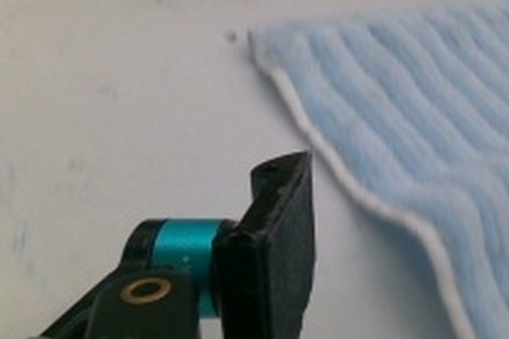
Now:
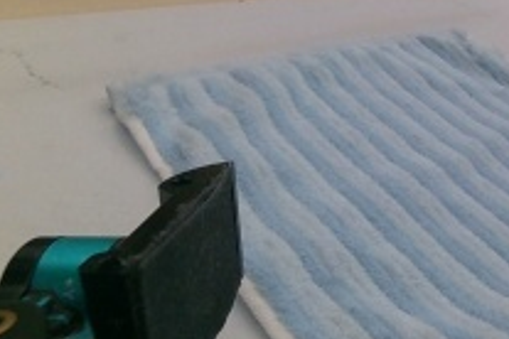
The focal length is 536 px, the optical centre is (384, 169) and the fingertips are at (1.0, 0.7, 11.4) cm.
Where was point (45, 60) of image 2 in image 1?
out of view
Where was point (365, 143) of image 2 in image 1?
out of view
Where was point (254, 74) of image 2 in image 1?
[392, 32]
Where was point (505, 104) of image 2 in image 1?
out of view
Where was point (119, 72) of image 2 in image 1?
out of view
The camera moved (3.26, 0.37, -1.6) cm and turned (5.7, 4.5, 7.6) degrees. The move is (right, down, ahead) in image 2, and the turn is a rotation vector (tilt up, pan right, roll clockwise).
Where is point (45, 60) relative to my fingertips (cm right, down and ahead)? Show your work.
Same point in image 1: out of view, so can't triangulate
Depth by eye ≈ 25.4 cm
Right of the camera ≈ -16.2 cm
Down from the camera ≈ -5.3 cm
From the fingertips = (right, down, depth) - fingertips = (-16.2, -5.3, 25.4) - (1.0, 0.7, 11.4) = (-17.2, -6.0, 14.0) cm
Between the fingers? no
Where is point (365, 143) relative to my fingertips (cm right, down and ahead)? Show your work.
Same point in image 1: out of view, so can't triangulate
Depth by eye ≈ 26.7 cm
Right of the camera = (x - centre x) · depth / focal length = (365 - 384) · 26.7 / 536 = -0.9 cm
Down from the camera = (y - centre y) · depth / focal length = (143 - 169) · 26.7 / 536 = -1.3 cm
From the fingertips = (right, down, depth) - fingertips = (-0.9, -1.3, 26.7) - (1.0, 0.7, 11.4) = (-1.9, -2.0, 15.3) cm
Between the fingers? no
